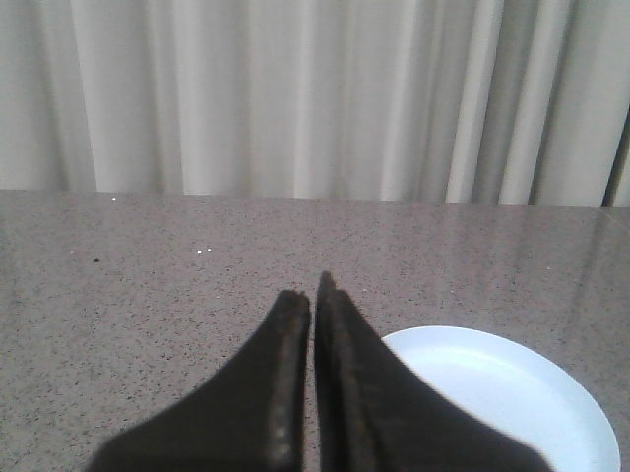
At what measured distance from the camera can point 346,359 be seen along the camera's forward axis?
85 mm

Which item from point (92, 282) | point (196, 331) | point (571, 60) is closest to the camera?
point (196, 331)

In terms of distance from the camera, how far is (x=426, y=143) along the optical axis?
743mm

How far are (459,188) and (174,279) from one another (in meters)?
0.450

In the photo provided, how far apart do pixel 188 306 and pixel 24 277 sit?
193 millimetres

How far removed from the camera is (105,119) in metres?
0.710

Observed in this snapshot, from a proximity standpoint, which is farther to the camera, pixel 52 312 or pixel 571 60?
pixel 571 60

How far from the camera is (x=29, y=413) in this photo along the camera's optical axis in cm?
35.5

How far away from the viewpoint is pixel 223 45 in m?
0.677

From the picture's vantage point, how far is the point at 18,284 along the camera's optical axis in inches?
20.16

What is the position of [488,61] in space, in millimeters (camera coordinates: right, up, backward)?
(238, 211, -670)

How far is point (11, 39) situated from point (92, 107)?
140mm

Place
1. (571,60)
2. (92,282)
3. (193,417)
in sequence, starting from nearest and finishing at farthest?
(193,417) → (92,282) → (571,60)

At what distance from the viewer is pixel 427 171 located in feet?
2.496

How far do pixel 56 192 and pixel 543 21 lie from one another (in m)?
0.751

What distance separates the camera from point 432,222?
0.687 metres

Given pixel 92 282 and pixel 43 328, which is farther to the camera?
pixel 92 282

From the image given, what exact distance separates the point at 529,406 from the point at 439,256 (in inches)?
9.41

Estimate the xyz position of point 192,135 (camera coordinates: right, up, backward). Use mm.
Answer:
(-182, 117, -714)

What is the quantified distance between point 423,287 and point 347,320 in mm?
446

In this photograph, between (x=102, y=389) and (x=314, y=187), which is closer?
(x=102, y=389)

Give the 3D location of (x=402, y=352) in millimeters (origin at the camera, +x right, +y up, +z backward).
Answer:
(74, -120, -418)

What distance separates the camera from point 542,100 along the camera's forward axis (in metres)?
0.702
